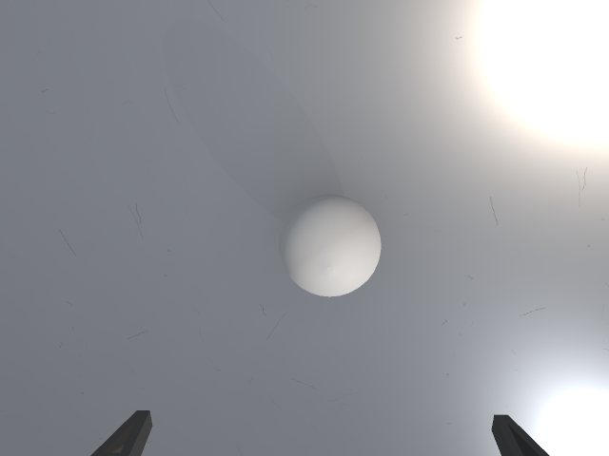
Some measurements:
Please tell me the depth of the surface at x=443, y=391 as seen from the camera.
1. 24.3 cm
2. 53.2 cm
1
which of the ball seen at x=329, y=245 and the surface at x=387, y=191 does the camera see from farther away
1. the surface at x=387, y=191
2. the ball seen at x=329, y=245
1
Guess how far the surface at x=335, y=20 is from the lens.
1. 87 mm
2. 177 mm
2
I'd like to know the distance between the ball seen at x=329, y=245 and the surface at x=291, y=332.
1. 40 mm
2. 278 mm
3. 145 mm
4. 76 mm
4
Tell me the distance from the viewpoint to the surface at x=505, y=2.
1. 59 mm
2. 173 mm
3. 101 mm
2
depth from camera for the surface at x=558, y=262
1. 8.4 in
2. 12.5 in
1
